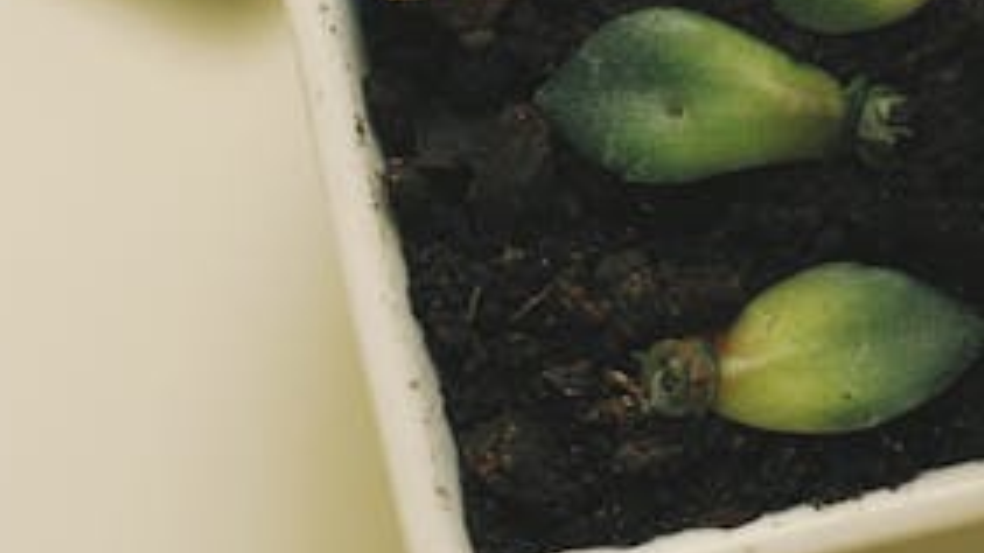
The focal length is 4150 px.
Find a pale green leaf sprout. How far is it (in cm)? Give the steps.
Pixel: (705, 103)
Edges: (537, 89), (905, 117)
Apparent size = sqrt((905 - 537)**2 + (117 - 89)**2) = 369 px
Physical size ~ 4.0 cm
Depth = focal length * physical size / apparent size = 4150 * 4.0 / 369 = 45.0 cm
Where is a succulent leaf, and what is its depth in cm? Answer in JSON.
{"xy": [824, 355], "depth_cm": 44.3}
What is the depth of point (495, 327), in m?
0.451
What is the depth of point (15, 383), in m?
0.500
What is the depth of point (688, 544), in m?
0.437
